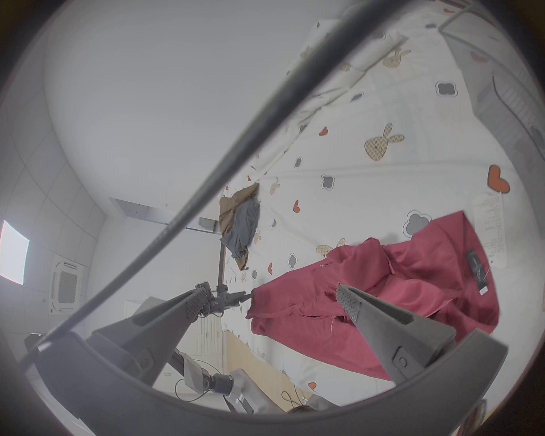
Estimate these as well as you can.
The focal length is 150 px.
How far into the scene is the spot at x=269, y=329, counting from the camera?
The z-distance from the camera to the spot at x=269, y=329 is 41.5 cm.
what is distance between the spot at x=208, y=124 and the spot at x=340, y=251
The actual distance between the spot at x=208, y=124 and the spot at x=340, y=251 is close to 123.8 cm.
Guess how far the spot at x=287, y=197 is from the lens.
From the lens, the spot at x=287, y=197 is about 53.2 cm away.
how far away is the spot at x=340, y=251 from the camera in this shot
The range from the camera to the spot at x=340, y=251 is 23.1 cm.
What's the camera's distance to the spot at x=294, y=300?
The depth at the spot at x=294, y=300 is 35.7 cm.
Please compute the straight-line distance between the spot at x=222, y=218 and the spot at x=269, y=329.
Measured point to point, the spot at x=222, y=218 and the spot at x=269, y=329 are 64.3 cm apart.
